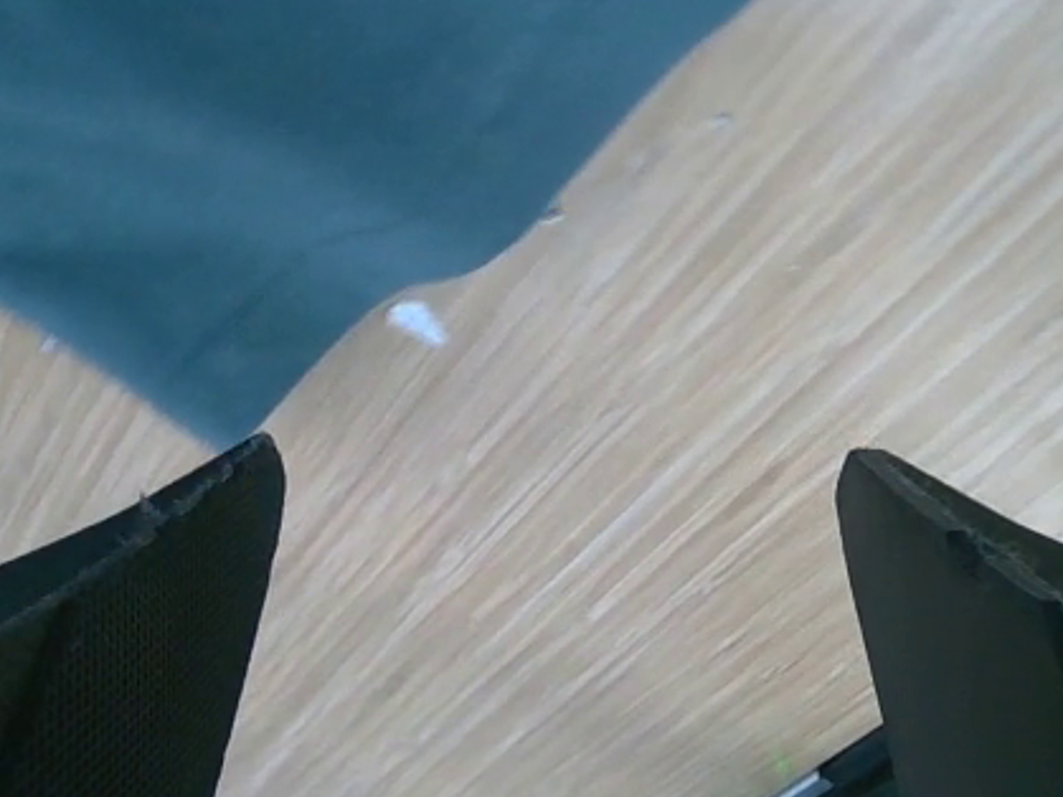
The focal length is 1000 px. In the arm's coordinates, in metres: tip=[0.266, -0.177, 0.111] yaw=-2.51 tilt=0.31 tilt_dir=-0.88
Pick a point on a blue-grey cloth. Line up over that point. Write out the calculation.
Blue-grey cloth: at (214, 34)
Where the gripper would land: (580, 182)
Error right in the image ≈ -0.068 m
Error up in the image ≈ 0.044 m
Image right, in the arm's axes = (cos(yaw), sin(yaw)) = (cos(-2.51), sin(-2.51)) = (-0.807, -0.590)
Image up, in the arm's axes = (-sin(yaw), cos(yaw)) = (0.590, -0.807)
Move = error right × image right + error up × image up = -0.068 × (-0.807, -0.590) + 0.044 × (0.590, -0.807) = (0.081, 0.005) m
Goal = tip + move = (0.266, -0.177) + (0.081, 0.005) = (0.347, -0.172) m
Length of the move = √(0.081² + 0.005²) = 0.081 m
Already lined up (within 0.02 m)? 0.081 ≥ 0.02, so no
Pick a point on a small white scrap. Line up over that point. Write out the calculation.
Small white scrap: at (412, 318)
Where the gripper would land: (580, 182)
Error right in the image ≈ -0.044 m
Error up in the image ≈ -0.038 m
Image right, in the arm's axes = (cos(yaw), sin(yaw)) = (cos(-2.51), sin(-2.51)) = (-0.807, -0.590)
Image up, in the arm's axes = (-sin(yaw), cos(yaw)) = (0.590, -0.807)
Move = error right × image right + error up × image up = -0.044 × (-0.807, -0.590) + (-0.038) × (0.590, -0.807) = (0.013, 0.057) m
Goal = tip + move = (0.266, -0.177) + (0.013, 0.057) = (0.279, -0.120) m
Length of the move = √(0.013² + 0.057²) = 0.058 m
Already lined up (within 0.02 m)? 0.058 ≥ 0.02, so no
